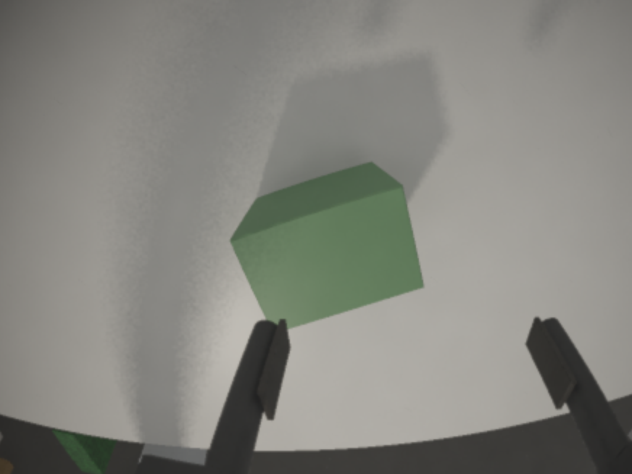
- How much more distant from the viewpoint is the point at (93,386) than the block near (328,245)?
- The point at (93,386) is 13.8 cm farther back.
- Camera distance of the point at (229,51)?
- I'd say 20.5 cm.
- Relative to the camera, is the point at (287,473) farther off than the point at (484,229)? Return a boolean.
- True
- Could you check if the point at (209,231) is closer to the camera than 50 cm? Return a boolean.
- True
